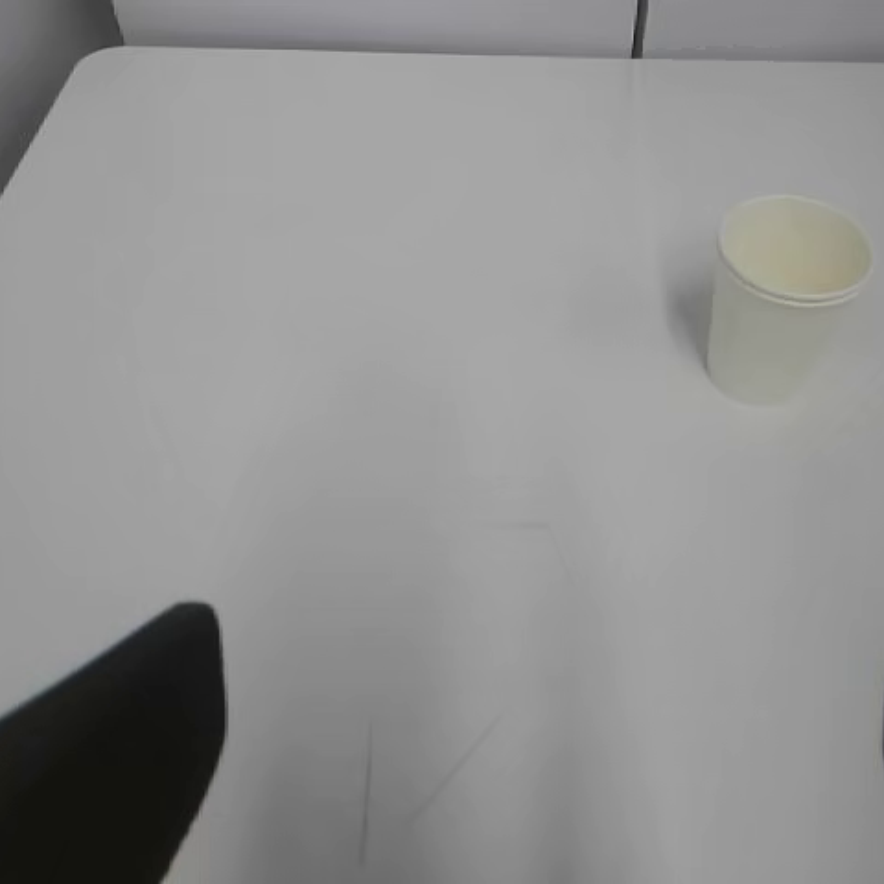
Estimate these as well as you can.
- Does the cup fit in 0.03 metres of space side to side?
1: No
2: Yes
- 1
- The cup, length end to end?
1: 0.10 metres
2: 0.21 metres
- 1
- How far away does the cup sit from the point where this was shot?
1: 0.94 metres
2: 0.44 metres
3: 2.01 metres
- 2
